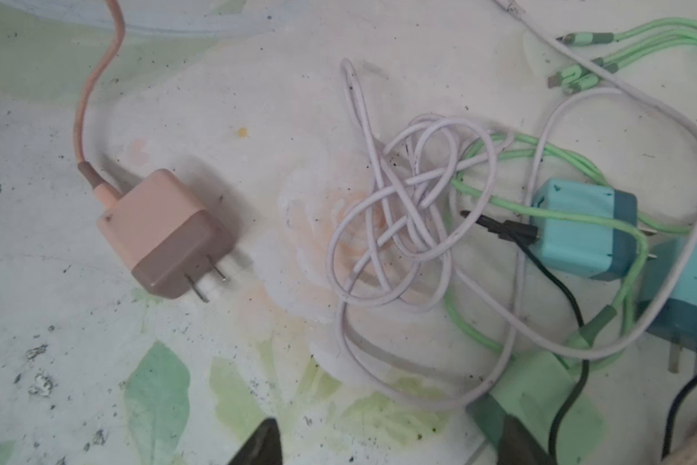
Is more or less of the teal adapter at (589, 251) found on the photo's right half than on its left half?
more
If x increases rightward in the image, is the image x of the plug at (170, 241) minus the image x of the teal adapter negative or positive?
negative
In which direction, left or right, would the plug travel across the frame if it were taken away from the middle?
left
